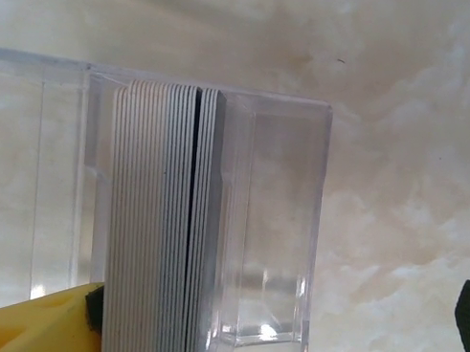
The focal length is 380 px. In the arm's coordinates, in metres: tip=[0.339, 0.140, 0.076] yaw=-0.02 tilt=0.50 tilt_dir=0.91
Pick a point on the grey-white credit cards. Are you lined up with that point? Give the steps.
Grey-white credit cards: at (163, 231)
Spot straight below the gripper: (238, 234)
Offset right in the picture ≈ -0.029 m
Offset up in the picture ≈ 0.018 m
Picture right, in the arm's axes = (cos(yaw), sin(yaw)) = (cos(-0.02), sin(-0.02)) = (1.000, -0.020)
Picture up, in the arm's axes = (-sin(yaw), cos(yaw)) = (0.020, 1.000)
Move = offset right * picture right + offset up * picture up = -0.029 * (1.000, -0.020) + 0.018 * (0.020, 1.000) = (-0.029, 0.019) m
New position = tip + move = (0.339, 0.140) + (-0.029, 0.019) = (0.310, 0.159) m
Distance to move = sqrt((-0.029)^2 + 0.019^2) = 0.035 m
Lined up (within 0.02 m)? 0.035 >= 0.02, so no
